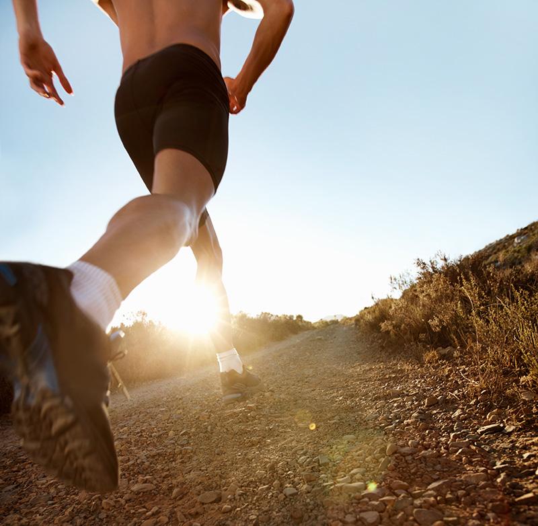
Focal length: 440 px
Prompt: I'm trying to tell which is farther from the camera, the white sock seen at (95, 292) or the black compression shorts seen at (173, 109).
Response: black compression shorts

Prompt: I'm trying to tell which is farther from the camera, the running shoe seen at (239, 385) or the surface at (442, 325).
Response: surface at (442, 325)

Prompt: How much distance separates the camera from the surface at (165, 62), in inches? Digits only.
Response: 40.0

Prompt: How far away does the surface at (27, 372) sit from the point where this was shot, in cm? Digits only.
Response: 62.8

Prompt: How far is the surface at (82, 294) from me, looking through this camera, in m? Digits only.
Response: 0.676

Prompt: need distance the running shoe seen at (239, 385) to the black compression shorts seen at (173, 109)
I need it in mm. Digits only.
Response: 1124

